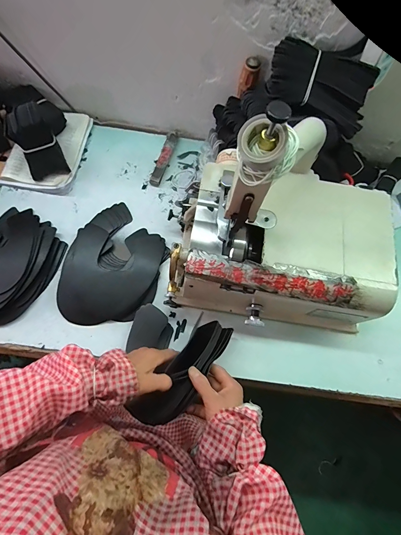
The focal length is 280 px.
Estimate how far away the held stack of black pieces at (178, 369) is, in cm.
45.7
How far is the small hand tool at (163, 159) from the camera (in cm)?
67.1
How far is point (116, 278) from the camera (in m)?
0.571
